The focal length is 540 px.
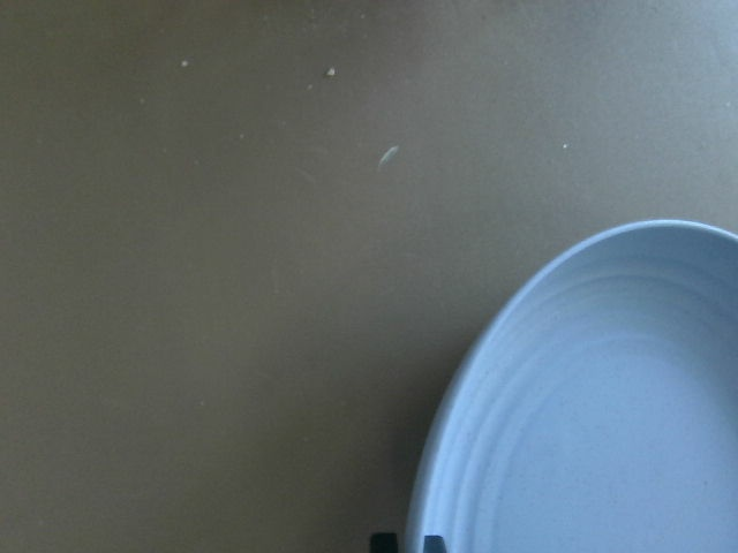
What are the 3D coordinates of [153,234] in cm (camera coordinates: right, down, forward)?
(-7.5, -1.6, 18.7)

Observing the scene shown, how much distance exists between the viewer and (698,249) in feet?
0.666

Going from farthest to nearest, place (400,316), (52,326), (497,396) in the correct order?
(400,316), (497,396), (52,326)

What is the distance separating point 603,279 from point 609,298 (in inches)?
0.41

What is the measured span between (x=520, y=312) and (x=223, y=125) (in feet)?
0.420

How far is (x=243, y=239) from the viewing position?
0.197 m

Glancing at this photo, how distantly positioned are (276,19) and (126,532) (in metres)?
0.193

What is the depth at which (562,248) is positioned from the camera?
0.244m

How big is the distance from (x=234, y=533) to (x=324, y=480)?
0.036 metres

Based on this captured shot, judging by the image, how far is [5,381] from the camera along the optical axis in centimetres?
16.9

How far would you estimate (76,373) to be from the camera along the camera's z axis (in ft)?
0.577

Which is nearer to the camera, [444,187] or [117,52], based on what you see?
[117,52]

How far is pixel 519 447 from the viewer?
7.81 inches

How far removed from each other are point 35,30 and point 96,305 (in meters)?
0.095

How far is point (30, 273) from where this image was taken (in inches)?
6.84

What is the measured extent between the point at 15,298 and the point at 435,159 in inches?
6.36

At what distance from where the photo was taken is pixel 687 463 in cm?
22.2

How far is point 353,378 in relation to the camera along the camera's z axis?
0.676 ft

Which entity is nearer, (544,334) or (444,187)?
(544,334)

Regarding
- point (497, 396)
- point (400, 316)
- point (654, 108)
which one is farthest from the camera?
point (654, 108)

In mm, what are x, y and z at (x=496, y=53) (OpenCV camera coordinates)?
(57, -101, 240)

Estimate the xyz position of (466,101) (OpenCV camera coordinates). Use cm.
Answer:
(4.2, -7.7, 23.3)
